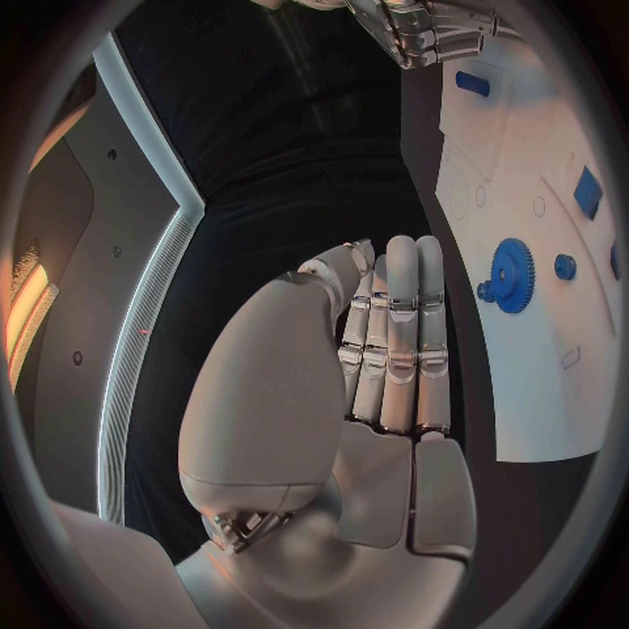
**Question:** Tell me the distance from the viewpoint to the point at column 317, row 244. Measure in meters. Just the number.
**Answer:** 0.734

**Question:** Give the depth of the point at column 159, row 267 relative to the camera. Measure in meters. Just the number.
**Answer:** 1.001

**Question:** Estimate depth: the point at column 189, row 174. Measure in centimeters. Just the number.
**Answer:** 124.2

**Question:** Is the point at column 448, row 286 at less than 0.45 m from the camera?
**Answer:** Yes.

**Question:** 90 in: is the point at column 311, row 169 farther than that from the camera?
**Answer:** No.

